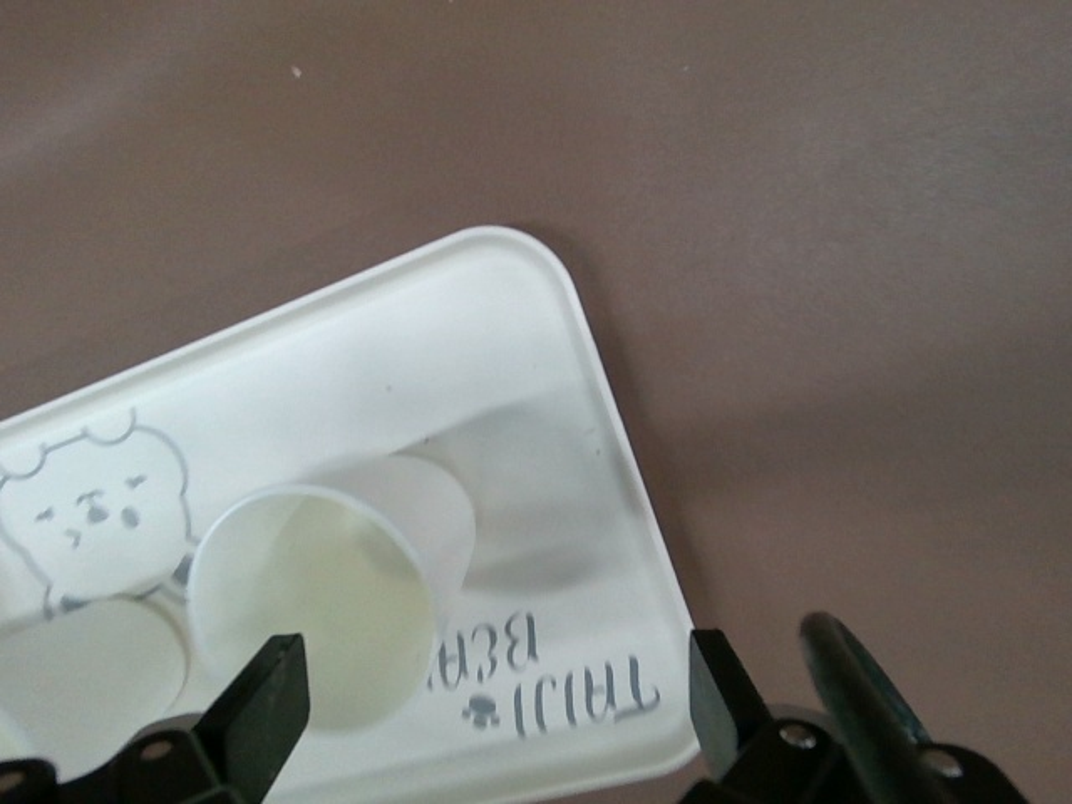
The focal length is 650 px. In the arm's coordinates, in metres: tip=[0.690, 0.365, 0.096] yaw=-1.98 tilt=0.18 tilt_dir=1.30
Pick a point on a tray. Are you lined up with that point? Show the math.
Tray: pixel (453, 355)
Going straight down, the gripper lands at: (553, 523)
Offset right in the picture ≈ -0.038 m
Offset up in the picture ≈ 0.067 m
Picture right, in the arm's axes = (cos(yaw), sin(yaw)) = (cos(-1.98), sin(-1.98)) = (-0.398, -0.917)
Picture up, in the arm's axes = (-sin(yaw), cos(yaw)) = (0.917, -0.398)
Move = offset right × picture right + offset up × picture up = -0.038 × (-0.398, -0.917) + 0.067 × (0.917, -0.398) = (0.077, 0.008) m
Target = tip + move = (0.690, 0.365) + (0.077, 0.008) = (0.767, 0.373) m
Length of the move = √(0.077² + 0.008²) = 0.077 m
Lined up (within 0.02 m)? 0.077 ≥ 0.02, so no
